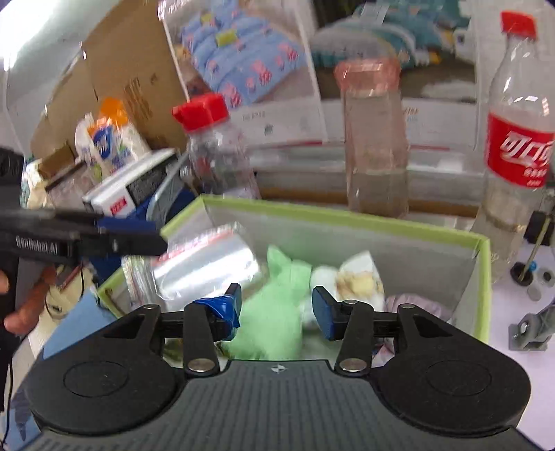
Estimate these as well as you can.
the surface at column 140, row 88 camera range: 41 cm.
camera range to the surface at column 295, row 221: 23 cm.
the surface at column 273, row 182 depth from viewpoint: 34 cm.
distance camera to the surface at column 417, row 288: 19 cm.
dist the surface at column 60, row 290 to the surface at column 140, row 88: 46 cm.
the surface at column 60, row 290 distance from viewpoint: 40 cm.
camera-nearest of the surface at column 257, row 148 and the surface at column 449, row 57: The surface at column 449, row 57.
